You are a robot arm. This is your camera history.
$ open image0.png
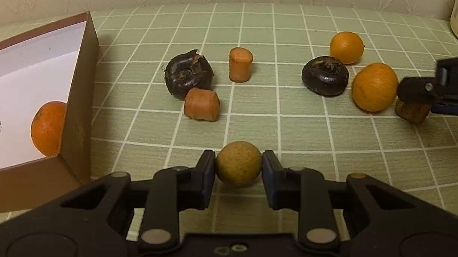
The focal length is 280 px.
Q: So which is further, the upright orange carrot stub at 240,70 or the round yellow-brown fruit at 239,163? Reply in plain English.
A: Looking at the upright orange carrot stub at 240,70 and the round yellow-brown fruit at 239,163, the one further back is the upright orange carrot stub.
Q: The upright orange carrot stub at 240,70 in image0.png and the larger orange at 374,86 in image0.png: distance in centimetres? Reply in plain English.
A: Going straight from the upright orange carrot stub at 240,70 in image0.png to the larger orange at 374,86 in image0.png covers 10.7 cm.
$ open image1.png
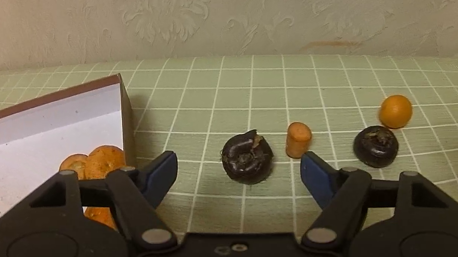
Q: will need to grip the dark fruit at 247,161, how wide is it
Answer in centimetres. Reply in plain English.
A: The dark fruit at 247,161 has a width of 3.9 cm.
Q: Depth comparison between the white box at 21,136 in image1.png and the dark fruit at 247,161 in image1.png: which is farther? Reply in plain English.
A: Comparing how far the white box at 21,136 in image1.png and the dark fruit at 247,161 in image1.png are from the camera, the farther is the white box.
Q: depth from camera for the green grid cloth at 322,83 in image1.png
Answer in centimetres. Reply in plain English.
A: In camera coordinates, the green grid cloth at 322,83 in image1.png has a depth of 30.1 cm.
